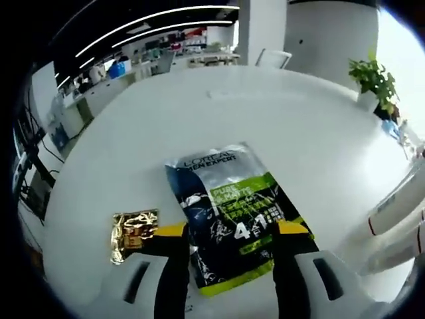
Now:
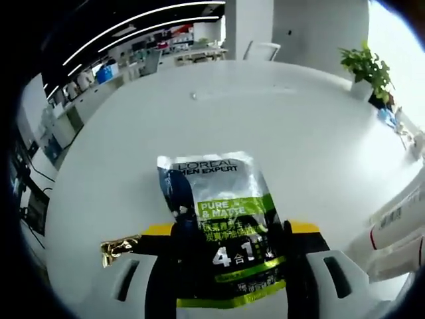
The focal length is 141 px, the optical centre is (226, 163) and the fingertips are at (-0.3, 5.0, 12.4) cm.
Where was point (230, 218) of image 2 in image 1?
[240, 198]
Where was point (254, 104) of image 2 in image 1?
[264, 107]
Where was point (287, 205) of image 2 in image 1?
[292, 192]
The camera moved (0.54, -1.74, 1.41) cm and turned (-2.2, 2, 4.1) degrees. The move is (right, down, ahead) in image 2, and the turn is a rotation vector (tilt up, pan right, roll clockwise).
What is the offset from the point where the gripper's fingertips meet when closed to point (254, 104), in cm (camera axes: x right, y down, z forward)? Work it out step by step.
Same point in image 1: (264, 107)
Lens distortion: small
Corrected for the turn = (264, 107) rotated by (2.2, -2, -4.1) degrees = (255, 99)
Disparity in y = 99 - 104 = -5 px, too small to triangulate
Estimated depth ≈ 27.0 cm
Right of the camera ≈ 5.8 cm
Down from the camera ≈ -12.1 cm
From the fingertips = (right, down, depth) - fingertips = (5.8, -12.1, 27.0) - (-0.3, 5.0, 12.4) = (6.1, -17.1, 14.6) cm
Between the fingers? no
